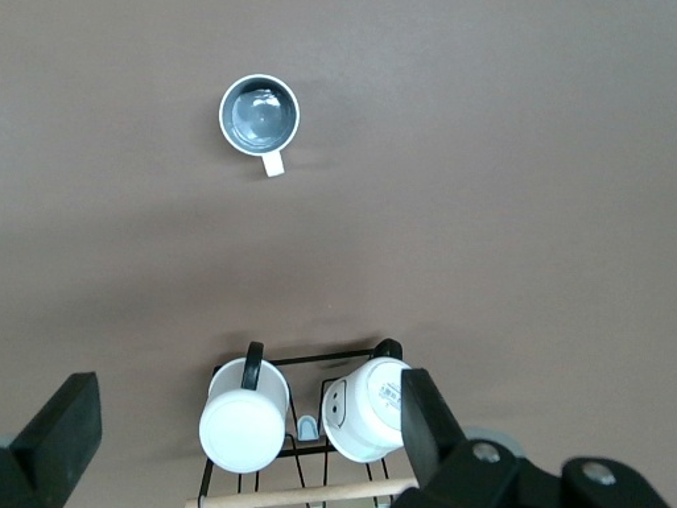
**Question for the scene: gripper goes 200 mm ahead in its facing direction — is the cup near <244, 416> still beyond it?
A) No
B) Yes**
B)

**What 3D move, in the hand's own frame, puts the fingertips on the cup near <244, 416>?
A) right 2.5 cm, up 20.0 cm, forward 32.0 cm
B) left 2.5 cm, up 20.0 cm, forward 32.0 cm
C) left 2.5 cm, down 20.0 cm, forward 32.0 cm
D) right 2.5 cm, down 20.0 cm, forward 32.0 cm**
C)

